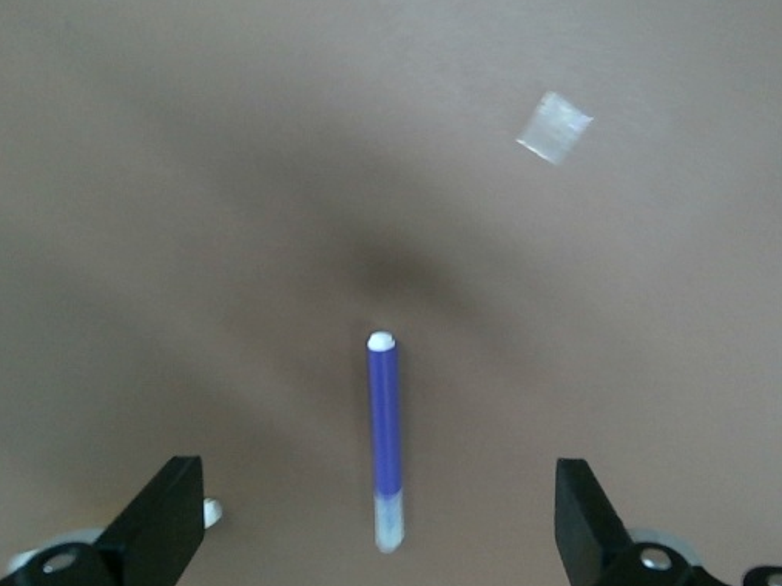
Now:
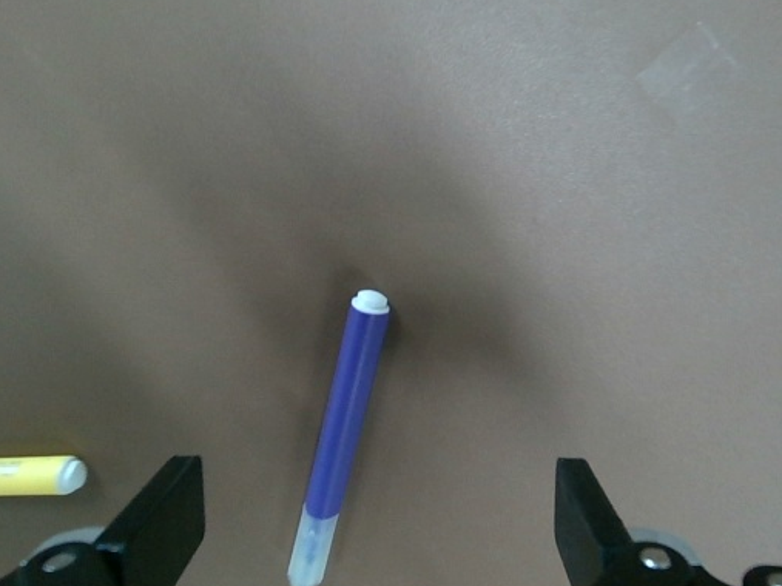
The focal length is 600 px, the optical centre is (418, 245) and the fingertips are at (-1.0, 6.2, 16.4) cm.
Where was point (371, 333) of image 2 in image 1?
[386, 363]
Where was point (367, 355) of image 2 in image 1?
[389, 378]
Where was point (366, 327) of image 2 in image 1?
[382, 360]
